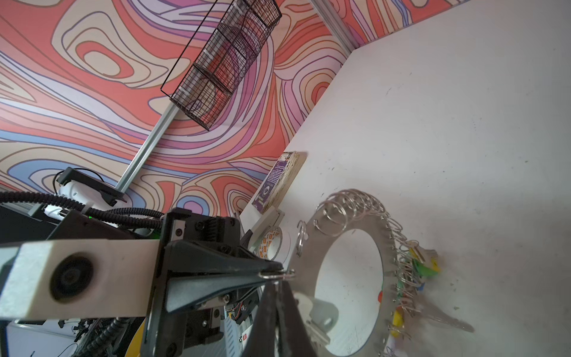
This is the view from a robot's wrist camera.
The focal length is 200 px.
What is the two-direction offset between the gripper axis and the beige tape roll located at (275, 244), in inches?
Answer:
0.2 left, 9.6 down
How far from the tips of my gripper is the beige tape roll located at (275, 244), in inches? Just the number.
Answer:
14.8
